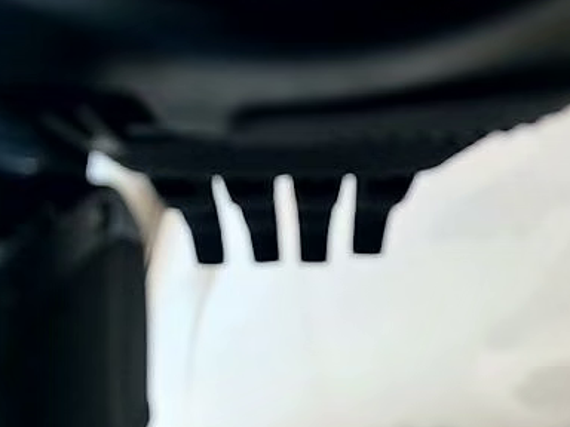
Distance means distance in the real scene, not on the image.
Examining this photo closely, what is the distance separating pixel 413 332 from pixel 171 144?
0.255 metres

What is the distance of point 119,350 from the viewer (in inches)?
2.98

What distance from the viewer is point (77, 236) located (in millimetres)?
66

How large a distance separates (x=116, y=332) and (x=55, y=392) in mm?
13

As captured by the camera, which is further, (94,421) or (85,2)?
(94,421)

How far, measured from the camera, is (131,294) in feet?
0.256

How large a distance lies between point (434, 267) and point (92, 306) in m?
0.262

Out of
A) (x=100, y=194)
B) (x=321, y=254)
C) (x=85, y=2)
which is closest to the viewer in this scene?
(x=85, y=2)

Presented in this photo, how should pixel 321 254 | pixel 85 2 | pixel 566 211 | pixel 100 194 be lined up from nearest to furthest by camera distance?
1. pixel 85 2
2. pixel 100 194
3. pixel 321 254
4. pixel 566 211

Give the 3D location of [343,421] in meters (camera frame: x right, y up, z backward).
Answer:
(0.041, -0.147, -0.300)

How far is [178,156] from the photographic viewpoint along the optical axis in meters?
0.071

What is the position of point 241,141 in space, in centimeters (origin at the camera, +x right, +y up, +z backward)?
(-0.6, 1.0, -6.7)

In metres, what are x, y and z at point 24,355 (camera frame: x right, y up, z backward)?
(-0.035, -0.019, -0.060)

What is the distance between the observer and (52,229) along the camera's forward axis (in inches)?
2.44

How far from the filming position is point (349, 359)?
31.7 cm

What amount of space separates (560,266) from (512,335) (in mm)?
45

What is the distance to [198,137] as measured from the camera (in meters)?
0.065

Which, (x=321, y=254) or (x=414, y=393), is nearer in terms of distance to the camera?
(x=321, y=254)

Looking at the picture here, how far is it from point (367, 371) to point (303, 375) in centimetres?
6.6

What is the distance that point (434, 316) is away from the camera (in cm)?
27.7

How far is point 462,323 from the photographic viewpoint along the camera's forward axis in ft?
0.854

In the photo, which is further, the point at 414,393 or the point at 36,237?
the point at 414,393
